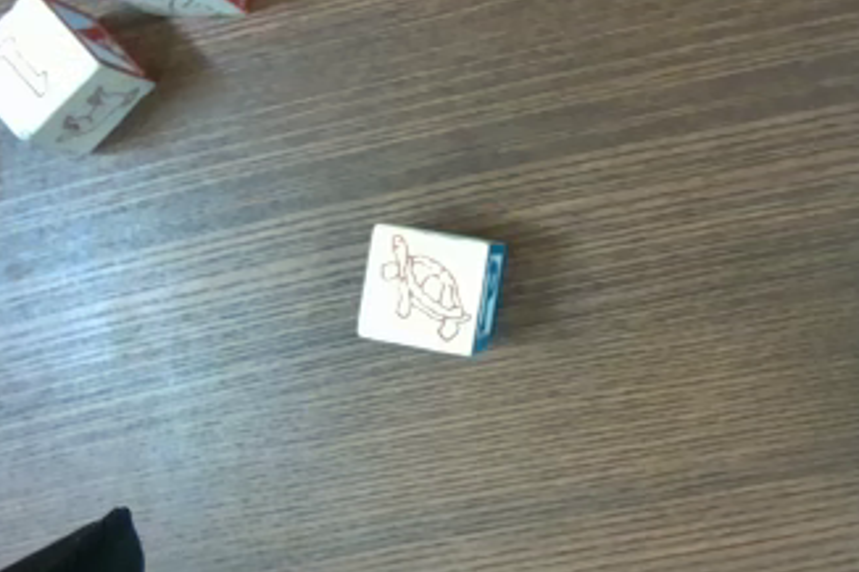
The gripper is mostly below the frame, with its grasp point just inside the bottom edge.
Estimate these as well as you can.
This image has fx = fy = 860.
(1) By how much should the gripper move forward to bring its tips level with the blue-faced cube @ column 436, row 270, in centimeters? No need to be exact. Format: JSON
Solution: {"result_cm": 12}
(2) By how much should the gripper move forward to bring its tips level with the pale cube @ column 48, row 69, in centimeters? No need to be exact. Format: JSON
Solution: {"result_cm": 15}
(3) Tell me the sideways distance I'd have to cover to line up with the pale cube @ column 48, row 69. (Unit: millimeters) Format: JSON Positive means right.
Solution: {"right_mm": -136}
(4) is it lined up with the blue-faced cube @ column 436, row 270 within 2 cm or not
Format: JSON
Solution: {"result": false}
